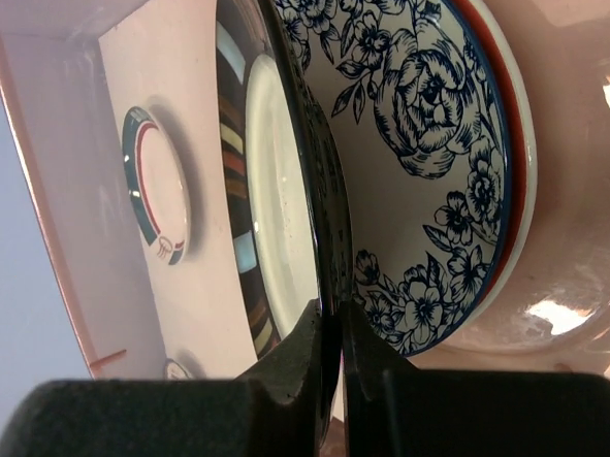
Taken left-right from the claw, the blue-white floral plate at (418,267) is located 0.043 metres to the right.
Counting only the direction the gripper points, the blue-white floral plate at (418,267) is ahead of the jaw tips by 0.041 metres.
